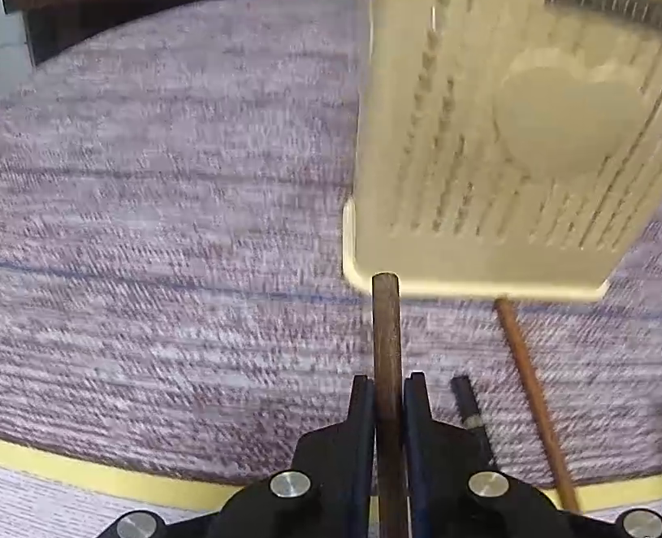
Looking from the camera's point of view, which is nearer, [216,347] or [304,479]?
[304,479]

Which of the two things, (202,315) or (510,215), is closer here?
(510,215)

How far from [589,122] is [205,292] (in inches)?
6.61

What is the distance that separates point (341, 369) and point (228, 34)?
338 millimetres

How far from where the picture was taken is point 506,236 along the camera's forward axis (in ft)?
0.639

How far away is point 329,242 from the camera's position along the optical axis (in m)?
0.239

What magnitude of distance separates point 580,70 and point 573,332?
0.125 meters

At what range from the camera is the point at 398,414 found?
12.1 cm

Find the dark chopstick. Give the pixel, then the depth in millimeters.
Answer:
(393, 489), 114 millimeters

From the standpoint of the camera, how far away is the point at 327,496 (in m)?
0.081

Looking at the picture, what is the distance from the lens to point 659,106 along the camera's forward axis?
0.457 ft

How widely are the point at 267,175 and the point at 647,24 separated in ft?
0.668

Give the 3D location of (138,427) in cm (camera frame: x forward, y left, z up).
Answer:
(17.1, 7.3, -5.9)

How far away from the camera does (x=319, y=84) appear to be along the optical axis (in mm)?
345

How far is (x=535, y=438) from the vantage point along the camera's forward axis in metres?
0.175

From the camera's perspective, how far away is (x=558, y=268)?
210 mm

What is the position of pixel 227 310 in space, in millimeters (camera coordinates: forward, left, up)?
(209, 44, -17)

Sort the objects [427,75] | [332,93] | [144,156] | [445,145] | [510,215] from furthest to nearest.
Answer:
[332,93]
[144,156]
[510,215]
[445,145]
[427,75]

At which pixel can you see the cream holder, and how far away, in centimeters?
[535,107], 14.5 centimeters
